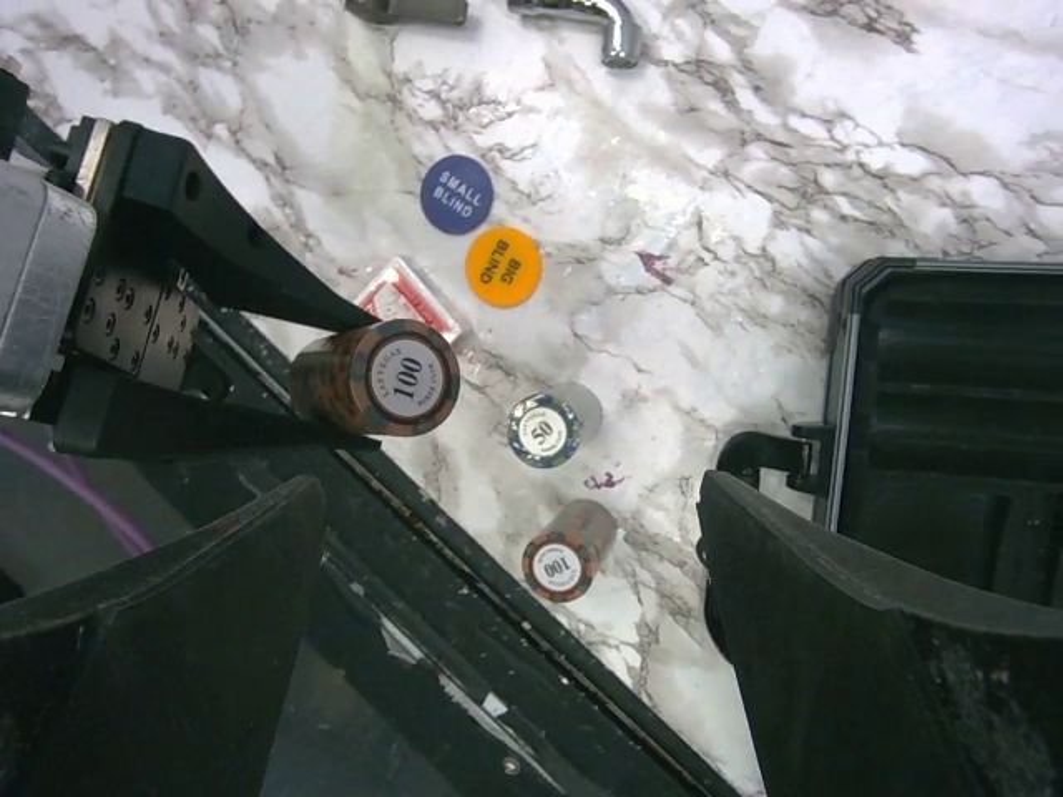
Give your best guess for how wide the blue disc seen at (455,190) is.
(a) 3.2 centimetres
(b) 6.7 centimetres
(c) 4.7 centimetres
(c) 4.7 centimetres
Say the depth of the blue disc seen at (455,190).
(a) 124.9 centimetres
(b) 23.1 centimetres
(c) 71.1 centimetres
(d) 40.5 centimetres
(d) 40.5 centimetres
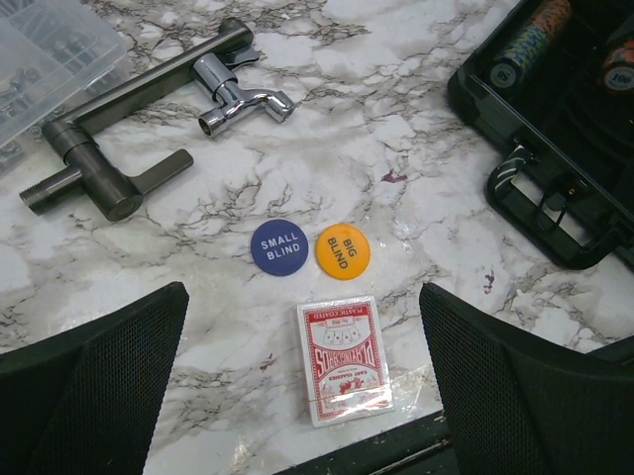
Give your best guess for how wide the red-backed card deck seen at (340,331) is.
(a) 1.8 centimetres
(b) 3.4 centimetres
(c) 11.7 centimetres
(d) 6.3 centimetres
(d) 6.3 centimetres
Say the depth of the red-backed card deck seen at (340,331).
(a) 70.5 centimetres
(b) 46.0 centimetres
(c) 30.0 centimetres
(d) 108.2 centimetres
(c) 30.0 centimetres
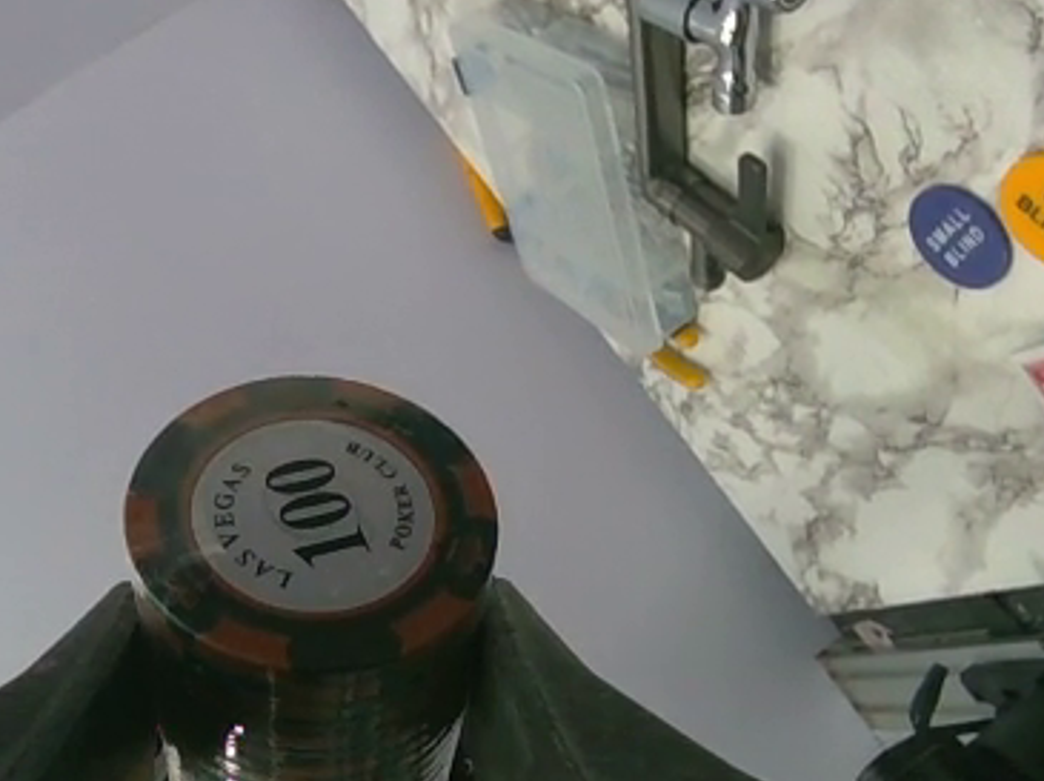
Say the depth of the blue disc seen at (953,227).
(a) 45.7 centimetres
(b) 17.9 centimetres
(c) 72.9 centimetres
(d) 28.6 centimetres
(a) 45.7 centimetres
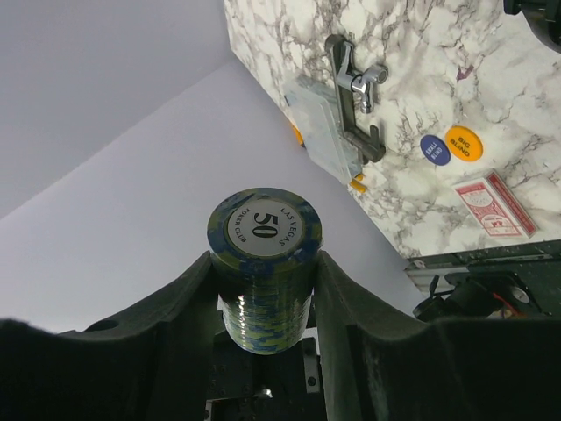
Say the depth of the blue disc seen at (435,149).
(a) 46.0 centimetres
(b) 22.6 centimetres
(a) 46.0 centimetres
